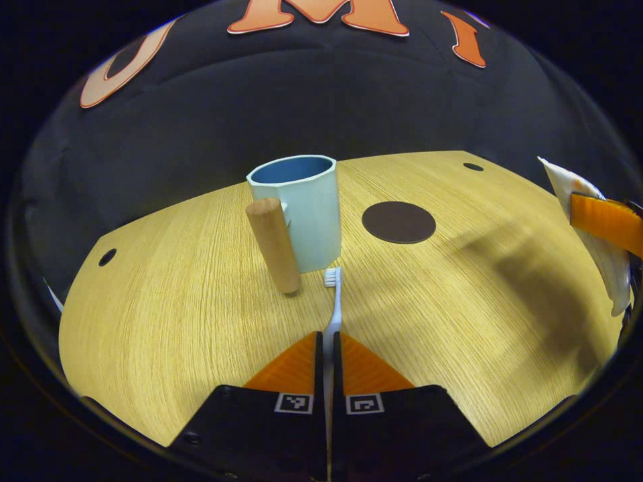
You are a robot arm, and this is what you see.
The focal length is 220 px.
i need the depth for the slim white toothbrush at pixel x=336, y=321
174 mm.
Tell me the distance from the viewpoint to the round wooden peg handle at pixel x=274, y=245.
153 mm.
the spot at pixel x=181, y=302 vs the spot at pixel x=191, y=340, which is further away
The spot at pixel x=181, y=302.
need distance the slim white toothbrush at pixel x=336, y=321 to the light wood-grain desktop at pixel x=175, y=322
180 mm.
The spot at pixel x=352, y=129 closer than the light wood-grain desktop at pixel x=175, y=322?
No.
How much more distant than the spot at pixel x=340, y=339 is the spot at pixel x=262, y=339?
39 mm.
Estimate the camera's range to the spot at pixel x=449, y=227.
266 mm.
distance camera the spot at pixel x=229, y=292
217 mm.
